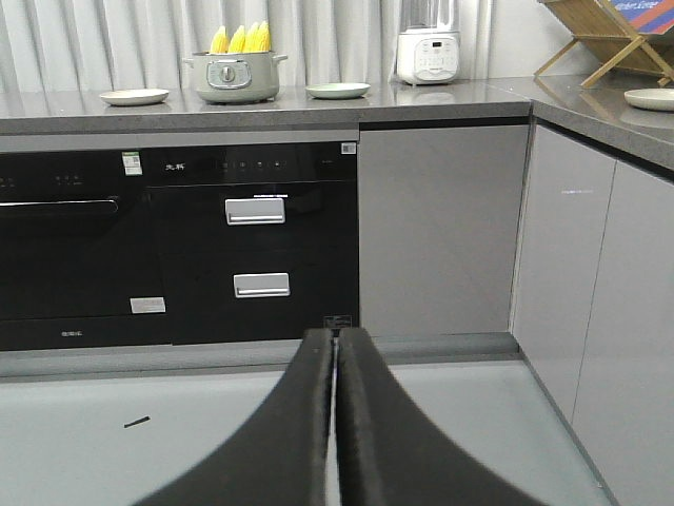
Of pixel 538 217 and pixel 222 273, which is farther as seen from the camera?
pixel 222 273

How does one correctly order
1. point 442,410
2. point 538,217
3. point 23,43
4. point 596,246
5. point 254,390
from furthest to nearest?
point 23,43, point 254,390, point 442,410, point 538,217, point 596,246

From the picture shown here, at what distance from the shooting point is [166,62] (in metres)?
1.935

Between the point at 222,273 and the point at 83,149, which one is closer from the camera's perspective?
the point at 83,149

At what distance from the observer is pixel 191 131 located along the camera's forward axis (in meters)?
1.405

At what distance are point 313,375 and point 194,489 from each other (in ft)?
0.114

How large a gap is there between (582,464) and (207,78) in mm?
1390

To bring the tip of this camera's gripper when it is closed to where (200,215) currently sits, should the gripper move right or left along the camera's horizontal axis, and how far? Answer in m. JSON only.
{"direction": "left", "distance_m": 0.387}

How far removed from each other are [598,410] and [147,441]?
112.3 cm

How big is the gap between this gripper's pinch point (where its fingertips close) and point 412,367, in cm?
163.4

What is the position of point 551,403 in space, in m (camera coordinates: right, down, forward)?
(0.603, 0.462, 1.472)

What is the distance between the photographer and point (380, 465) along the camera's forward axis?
0.067 m

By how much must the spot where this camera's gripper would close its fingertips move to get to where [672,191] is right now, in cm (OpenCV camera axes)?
(53.4, -10.4, 71.3)

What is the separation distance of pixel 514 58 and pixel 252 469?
2129mm

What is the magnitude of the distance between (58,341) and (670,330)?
5.337 feet

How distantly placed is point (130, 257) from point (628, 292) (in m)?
1.281

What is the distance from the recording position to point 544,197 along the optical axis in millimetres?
1341

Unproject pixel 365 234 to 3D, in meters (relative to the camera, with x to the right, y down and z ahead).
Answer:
(0.090, -0.010, 1.535)

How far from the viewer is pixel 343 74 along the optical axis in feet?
6.501

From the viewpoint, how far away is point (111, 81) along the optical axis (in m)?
1.969

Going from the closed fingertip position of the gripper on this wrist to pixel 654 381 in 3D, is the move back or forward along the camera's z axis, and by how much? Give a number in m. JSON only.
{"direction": "forward", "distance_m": 0.781}

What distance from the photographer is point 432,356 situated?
171.9 cm

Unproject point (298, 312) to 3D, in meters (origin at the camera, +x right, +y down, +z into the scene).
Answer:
(-0.116, 0.234, 1.639)

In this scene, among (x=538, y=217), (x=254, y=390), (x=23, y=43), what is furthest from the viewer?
(x=23, y=43)

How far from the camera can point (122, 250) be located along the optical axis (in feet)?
5.037

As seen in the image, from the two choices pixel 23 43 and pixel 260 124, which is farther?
pixel 23 43

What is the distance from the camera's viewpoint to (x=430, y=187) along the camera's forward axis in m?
1.478
